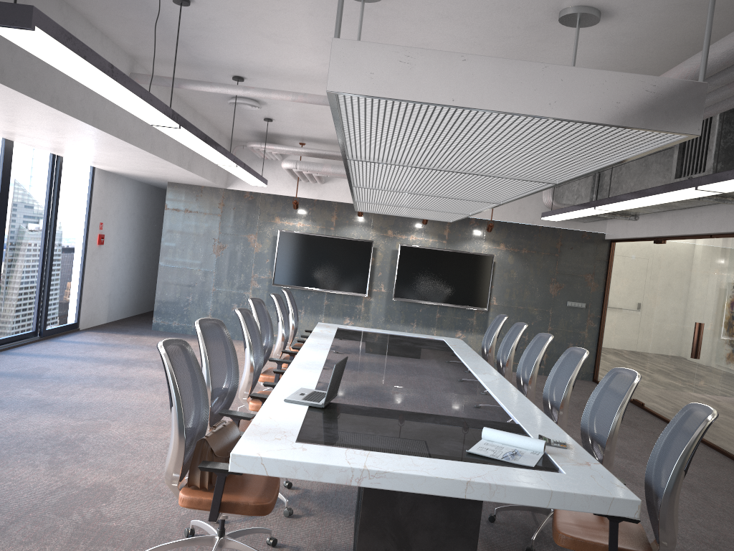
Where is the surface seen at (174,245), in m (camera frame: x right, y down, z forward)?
(-3.27, -0.52, 10.82)

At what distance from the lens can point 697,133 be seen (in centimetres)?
231

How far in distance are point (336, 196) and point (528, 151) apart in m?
7.85

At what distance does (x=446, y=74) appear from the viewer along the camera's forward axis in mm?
2302

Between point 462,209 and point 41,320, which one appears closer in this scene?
point 462,209

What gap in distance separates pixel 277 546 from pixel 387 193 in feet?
11.1

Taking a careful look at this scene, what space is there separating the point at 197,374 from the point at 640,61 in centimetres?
378

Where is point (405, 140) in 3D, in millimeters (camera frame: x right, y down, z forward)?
(193, -678, 3191)

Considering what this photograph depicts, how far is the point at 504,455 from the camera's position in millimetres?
3296

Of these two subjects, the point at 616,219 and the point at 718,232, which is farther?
the point at 616,219

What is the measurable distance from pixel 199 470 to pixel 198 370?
549mm

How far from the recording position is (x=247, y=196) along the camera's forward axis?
10.8 meters

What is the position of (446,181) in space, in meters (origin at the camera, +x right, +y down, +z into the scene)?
(0.58, -0.68, 4.60)

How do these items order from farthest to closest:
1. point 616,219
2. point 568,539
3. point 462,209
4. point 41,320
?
point 616,219
point 41,320
point 462,209
point 568,539

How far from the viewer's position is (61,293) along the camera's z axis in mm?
9326

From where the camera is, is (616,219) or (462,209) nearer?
(462,209)

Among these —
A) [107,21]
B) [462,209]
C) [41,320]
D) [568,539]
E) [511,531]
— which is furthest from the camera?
[41,320]

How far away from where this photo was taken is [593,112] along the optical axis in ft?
7.57

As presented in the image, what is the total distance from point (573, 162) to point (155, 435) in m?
4.02

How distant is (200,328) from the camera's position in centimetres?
409

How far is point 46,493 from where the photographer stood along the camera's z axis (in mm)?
3992

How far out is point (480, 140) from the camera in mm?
2968

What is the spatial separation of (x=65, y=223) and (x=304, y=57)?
5429 millimetres
